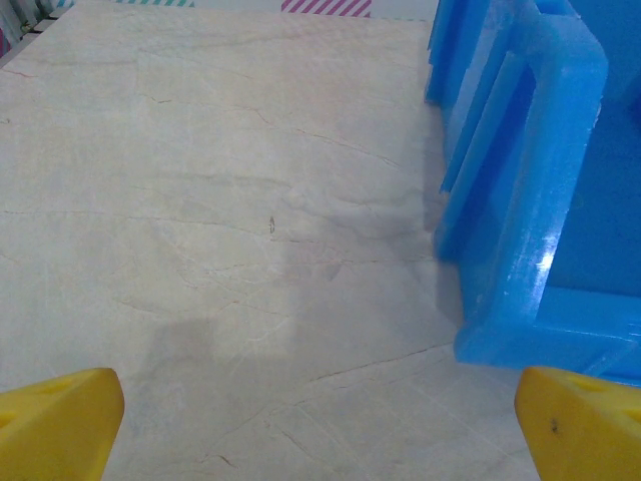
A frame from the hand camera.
- lens-to-point (398, 386) distance: 15.2 centimetres
- depth to the blue tray at pixel (521, 230): 10.2 centimetres
- straight-line distance point (209, 152) to the blue tray at pixel (521, 230): 18.4 centimetres
- point-to-point distance point (316, 432)–point (399, 167): 15.2 centimetres
- depth reading for point (399, 167): 23.1 centimetres
- point (332, 181) / point (398, 386) distance: 11.6 centimetres
